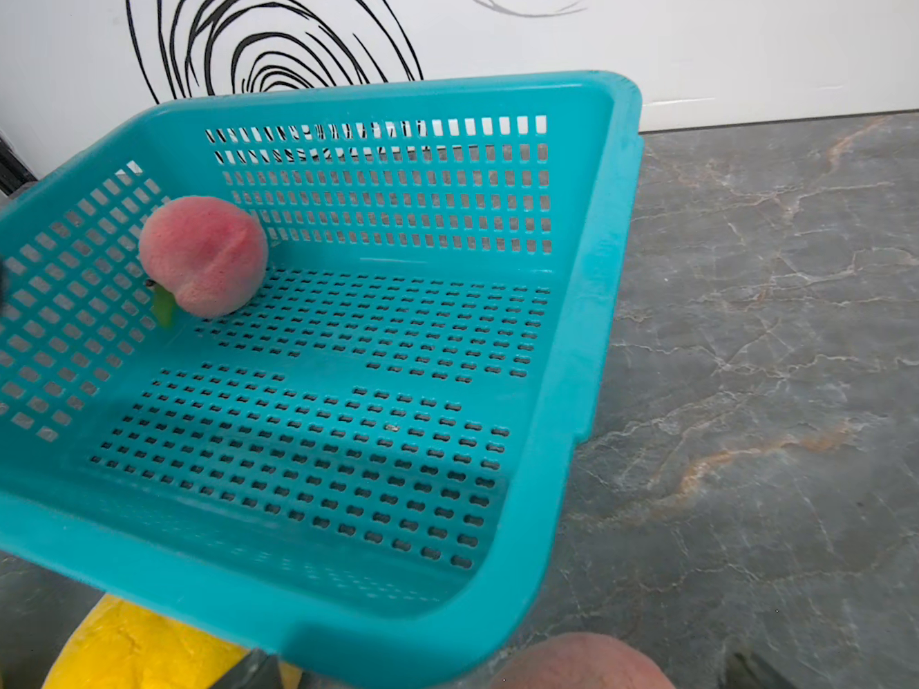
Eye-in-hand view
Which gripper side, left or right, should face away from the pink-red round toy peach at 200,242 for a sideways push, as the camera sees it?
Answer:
right
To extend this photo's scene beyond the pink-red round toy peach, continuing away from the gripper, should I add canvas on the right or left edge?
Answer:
left
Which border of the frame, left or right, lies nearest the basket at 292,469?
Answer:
left
